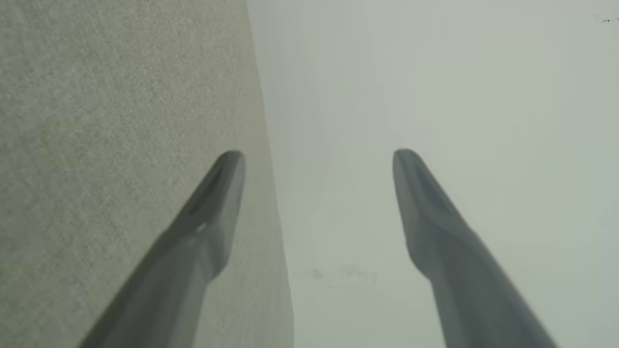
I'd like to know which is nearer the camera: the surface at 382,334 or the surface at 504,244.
The surface at 504,244.

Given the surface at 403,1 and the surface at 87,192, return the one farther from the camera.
The surface at 403,1.

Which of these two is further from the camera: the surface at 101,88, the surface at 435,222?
The surface at 101,88.

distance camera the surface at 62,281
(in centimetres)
15.8 centimetres.

